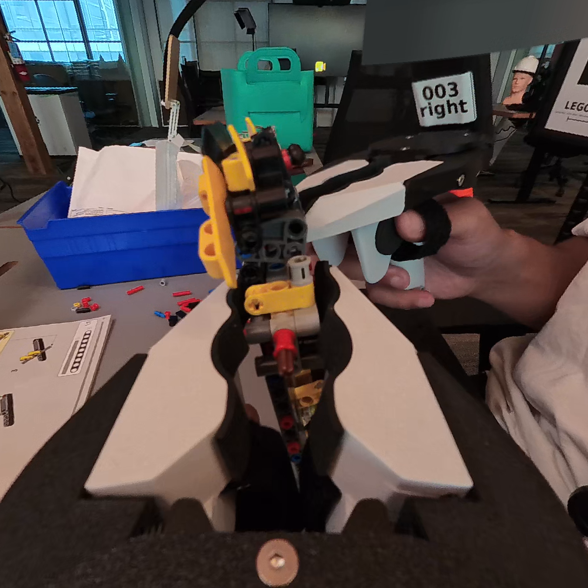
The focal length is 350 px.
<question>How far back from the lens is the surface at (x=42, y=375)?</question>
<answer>34 cm</answer>
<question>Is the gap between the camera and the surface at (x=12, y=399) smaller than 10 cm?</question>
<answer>no</answer>
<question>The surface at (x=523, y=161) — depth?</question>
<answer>424 cm</answer>
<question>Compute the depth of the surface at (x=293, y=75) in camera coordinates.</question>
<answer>125 cm</answer>
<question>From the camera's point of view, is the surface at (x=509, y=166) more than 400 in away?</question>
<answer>no</answer>
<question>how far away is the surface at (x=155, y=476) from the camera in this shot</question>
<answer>6 cm</answer>
